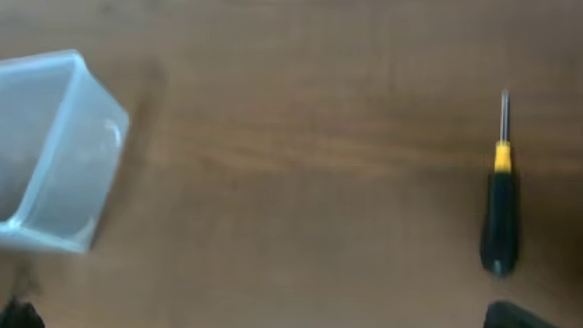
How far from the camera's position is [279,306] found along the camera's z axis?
357mm

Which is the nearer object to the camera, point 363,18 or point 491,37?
point 491,37

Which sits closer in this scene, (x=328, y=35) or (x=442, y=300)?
(x=442, y=300)

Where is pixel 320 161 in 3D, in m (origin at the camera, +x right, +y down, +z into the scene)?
(0.024, -0.002, 0.404)

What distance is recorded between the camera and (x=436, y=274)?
13.03 inches

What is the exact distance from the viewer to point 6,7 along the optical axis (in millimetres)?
736

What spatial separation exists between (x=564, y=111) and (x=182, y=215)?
327 millimetres

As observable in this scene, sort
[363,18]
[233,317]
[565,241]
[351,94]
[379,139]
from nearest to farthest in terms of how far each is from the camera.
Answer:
[565,241]
[233,317]
[379,139]
[351,94]
[363,18]

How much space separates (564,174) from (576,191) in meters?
0.015

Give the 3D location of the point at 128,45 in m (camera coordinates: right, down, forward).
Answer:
(-0.209, -0.152, 0.571)

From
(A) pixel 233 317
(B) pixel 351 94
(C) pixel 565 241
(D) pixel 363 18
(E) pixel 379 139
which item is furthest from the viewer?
(D) pixel 363 18

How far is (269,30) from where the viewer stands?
0.498 meters

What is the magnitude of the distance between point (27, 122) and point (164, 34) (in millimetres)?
211

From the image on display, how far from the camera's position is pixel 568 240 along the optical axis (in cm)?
31.4

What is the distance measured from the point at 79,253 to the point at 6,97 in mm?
217

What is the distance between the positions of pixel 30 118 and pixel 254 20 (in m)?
0.308

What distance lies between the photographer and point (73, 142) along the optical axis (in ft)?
1.355

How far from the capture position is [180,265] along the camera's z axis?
0.402 m

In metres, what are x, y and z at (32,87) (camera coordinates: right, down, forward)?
(-0.285, -0.085, 0.482)

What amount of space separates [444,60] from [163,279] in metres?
0.316

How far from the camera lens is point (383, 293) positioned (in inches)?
13.24

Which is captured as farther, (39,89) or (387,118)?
(39,89)

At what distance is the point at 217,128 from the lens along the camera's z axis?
459mm
